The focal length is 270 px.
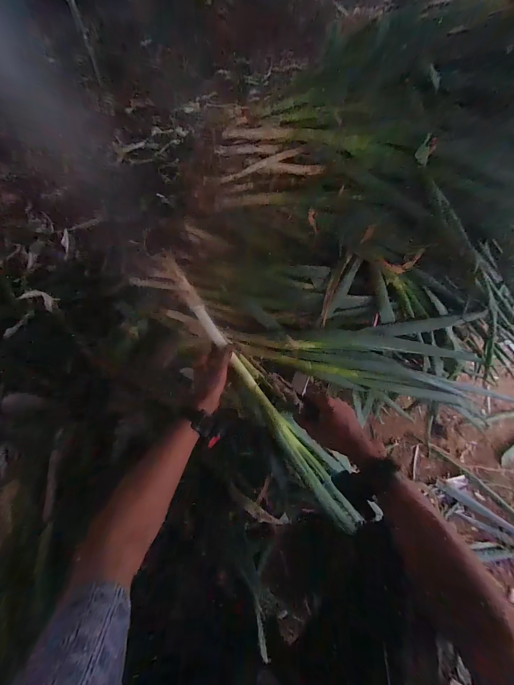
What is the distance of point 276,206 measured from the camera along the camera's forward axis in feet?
2.573

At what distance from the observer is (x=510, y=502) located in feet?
2.815

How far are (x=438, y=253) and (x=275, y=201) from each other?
0.450 metres

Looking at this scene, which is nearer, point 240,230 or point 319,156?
point 319,156

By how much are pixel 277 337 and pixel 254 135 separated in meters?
0.620

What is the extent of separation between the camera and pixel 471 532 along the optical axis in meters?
0.832

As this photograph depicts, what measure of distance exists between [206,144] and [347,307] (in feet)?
2.109

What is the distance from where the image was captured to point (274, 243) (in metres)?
0.810

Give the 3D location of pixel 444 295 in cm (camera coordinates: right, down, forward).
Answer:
(45.3, -11.4, 65.2)

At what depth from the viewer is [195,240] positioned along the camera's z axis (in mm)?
850

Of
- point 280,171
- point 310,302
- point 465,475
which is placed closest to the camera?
point 310,302

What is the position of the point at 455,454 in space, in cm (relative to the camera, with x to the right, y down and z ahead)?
(68.1, 38.5, 92.4)

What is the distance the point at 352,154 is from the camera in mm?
660

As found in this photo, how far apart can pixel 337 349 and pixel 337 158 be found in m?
0.480

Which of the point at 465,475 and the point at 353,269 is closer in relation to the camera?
the point at 353,269

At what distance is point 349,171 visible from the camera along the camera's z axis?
67.3cm

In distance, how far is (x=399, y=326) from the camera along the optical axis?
0.685 meters

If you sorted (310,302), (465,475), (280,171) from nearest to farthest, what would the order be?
(310,302), (280,171), (465,475)

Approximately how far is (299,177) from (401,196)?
10.63 inches

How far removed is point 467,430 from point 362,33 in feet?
3.906

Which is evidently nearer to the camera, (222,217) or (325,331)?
(325,331)

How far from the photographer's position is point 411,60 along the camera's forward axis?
0.574 m

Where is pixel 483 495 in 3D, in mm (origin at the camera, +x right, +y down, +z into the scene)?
(730, 495, 870)
